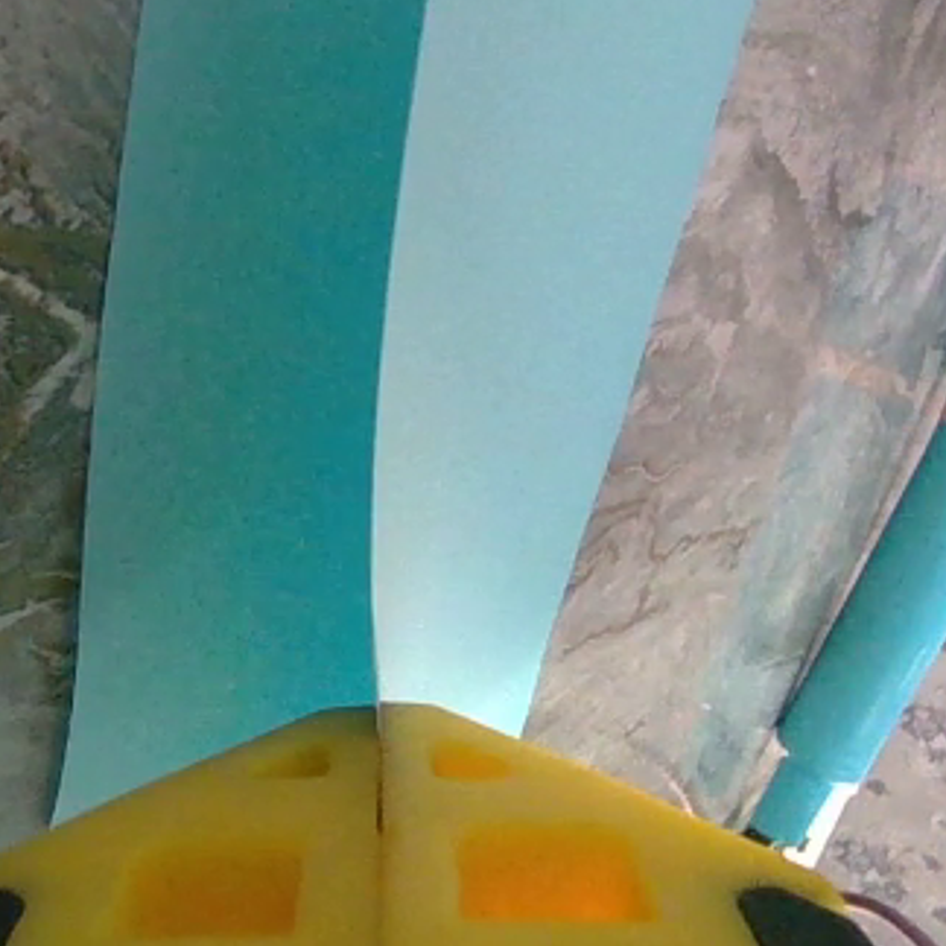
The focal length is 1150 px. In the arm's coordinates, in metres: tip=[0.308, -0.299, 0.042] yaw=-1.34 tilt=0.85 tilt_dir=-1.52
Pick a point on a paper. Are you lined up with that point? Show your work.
Paper: pixel (363, 381)
Where the gripper would land if lowered vertically: (175, 621)
Offset right in the picture ≈ 0.024 m
Offset up in the picture ≈ 0.015 m
Picture right, in the arm's axes = (cos(yaw), sin(yaw)) = (cos(-1.34), sin(-1.34)) = (0.229, -0.973)
Picture up, in the arm's axes = (-sin(yaw), cos(yaw)) = (0.973, 0.229)
Move = offset right × picture right + offset up × picture up = 0.024 × (0.229, -0.973) + 0.015 × (0.973, 0.229) = (0.020, -0.020) m
Target = tip + move = (0.308, -0.299) + (0.020, -0.020) = (0.328, -0.319) m
Distance to move = √(0.020² + (-0.020)²) = 0.028 m
Lined up (within 0.02 m)? 0.028 ≥ 0.02, so no
